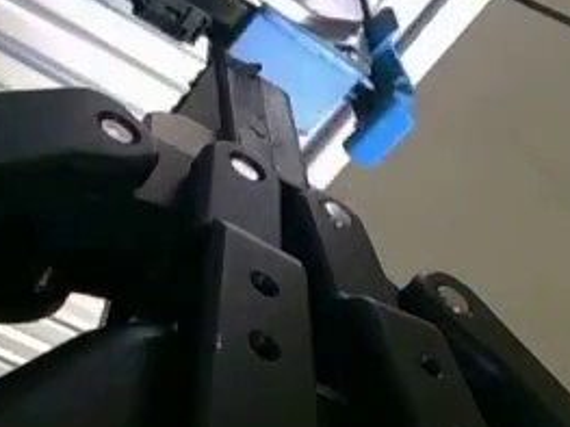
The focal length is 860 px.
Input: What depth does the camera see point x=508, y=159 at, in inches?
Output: 55.2
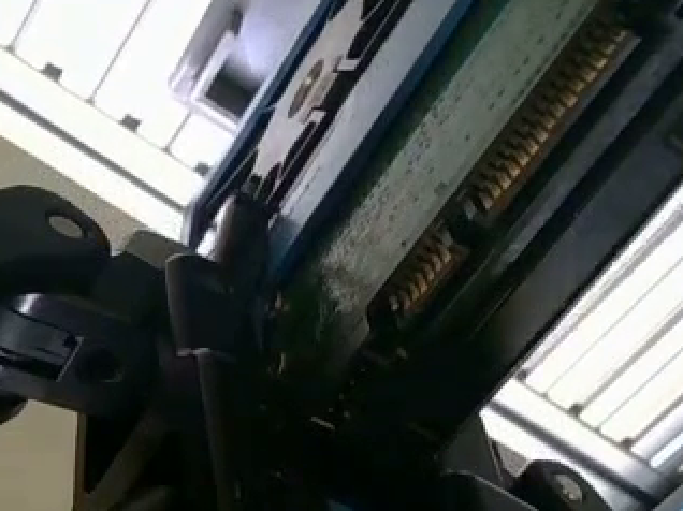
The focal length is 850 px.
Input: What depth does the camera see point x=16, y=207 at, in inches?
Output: 4.2
